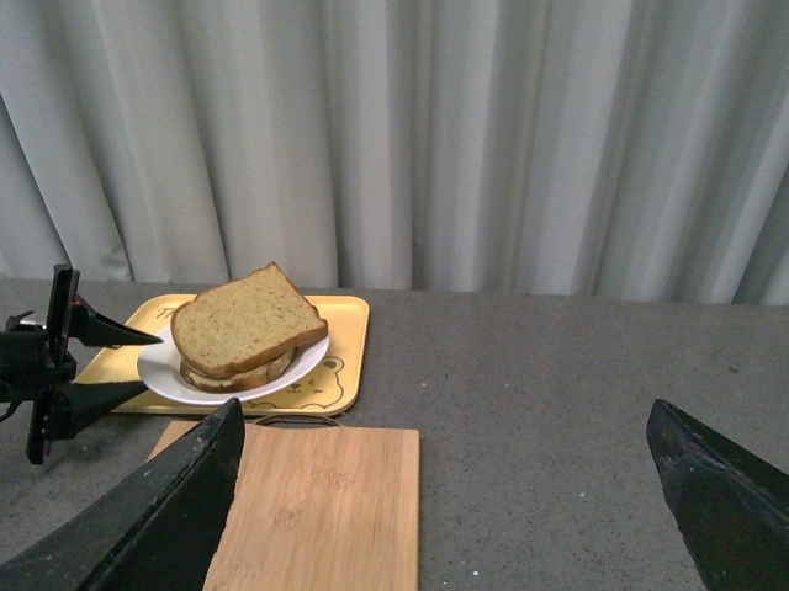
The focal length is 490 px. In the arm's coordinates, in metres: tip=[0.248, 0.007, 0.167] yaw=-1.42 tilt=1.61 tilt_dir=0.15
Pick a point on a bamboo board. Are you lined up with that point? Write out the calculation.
Bamboo board: pixel (324, 514)
Going straight down, the gripper lands: below the picture
Gap right in the picture: about -0.070 m
Gap up in the picture: about 0.178 m
Picture right, in the arm's axes = (cos(yaw), sin(yaw)) = (cos(-1.42), sin(-1.42)) = (0.150, -0.989)
Picture up, in the arm's axes = (-sin(yaw), cos(yaw)) = (0.989, 0.150)
Move = gap right * picture right + gap up * picture up = -0.070 * (0.150, -0.989) + 0.178 * (0.989, 0.150) = (0.166, 0.096) m
Goal = tip + move = (0.248, 0.007) + (0.166, 0.096) = (0.414, 0.103) m
Distance to move = sqrt(0.166^2 + 0.096^2) = 0.192 m
Lined up (within 0.02 m)? 0.192 >= 0.02, so no
